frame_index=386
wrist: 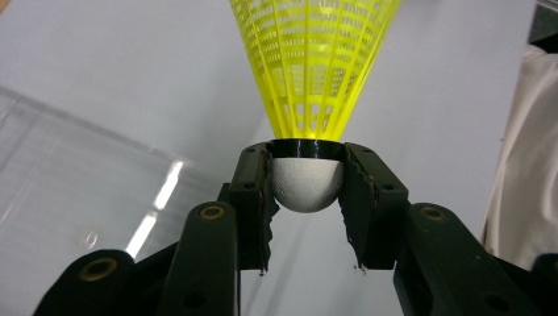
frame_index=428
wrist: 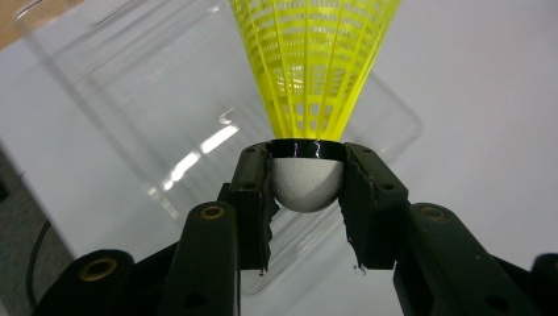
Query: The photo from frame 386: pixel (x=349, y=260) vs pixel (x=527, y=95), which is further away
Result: It would be pixel (x=527, y=95).
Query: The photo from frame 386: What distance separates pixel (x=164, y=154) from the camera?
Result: I'd say 9.9 inches.
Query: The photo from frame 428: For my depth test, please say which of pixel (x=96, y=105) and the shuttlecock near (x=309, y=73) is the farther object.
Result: Probably pixel (x=96, y=105).
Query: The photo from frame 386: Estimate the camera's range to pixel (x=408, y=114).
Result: I'd say 10.8 inches.
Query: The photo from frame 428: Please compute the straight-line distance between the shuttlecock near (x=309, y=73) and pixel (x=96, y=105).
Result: It comes to 9.8 inches.
